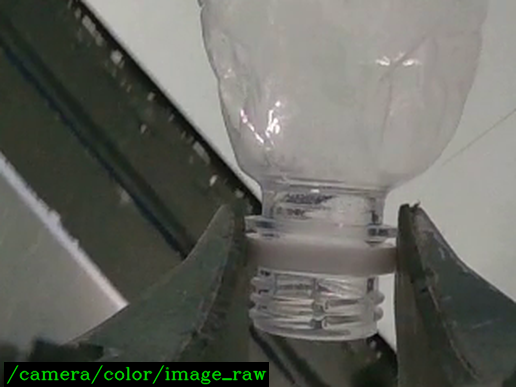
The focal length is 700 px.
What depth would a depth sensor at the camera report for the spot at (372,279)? 13 cm
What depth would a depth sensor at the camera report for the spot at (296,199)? 13 cm
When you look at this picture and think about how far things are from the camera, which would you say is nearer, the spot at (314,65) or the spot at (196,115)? The spot at (314,65)
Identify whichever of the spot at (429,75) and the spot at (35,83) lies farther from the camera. The spot at (35,83)
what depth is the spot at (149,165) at 44 cm
